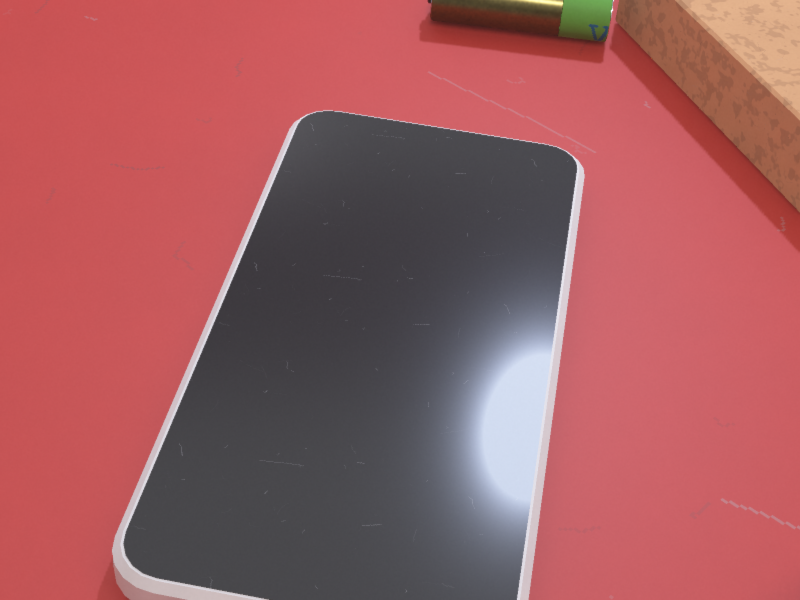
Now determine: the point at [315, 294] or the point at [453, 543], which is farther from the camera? point at [315, 294]
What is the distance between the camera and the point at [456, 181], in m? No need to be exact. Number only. 0.32
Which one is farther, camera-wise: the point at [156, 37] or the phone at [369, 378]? point at [156, 37]
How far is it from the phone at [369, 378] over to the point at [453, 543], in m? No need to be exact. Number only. 0.04
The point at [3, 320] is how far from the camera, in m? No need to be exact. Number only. 0.29
